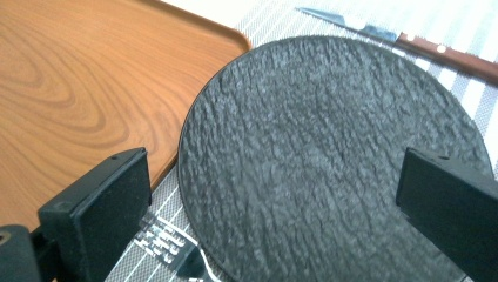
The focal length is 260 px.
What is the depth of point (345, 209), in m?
0.169
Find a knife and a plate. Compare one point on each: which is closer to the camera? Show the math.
Knife: pixel (412, 40), depth ≈ 23.1 cm
Plate: pixel (329, 146), depth ≈ 19.0 cm
Compare the depths: 19.0 < 23.1
Closer to the camera: plate
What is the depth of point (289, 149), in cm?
19.0
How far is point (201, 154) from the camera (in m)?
0.185
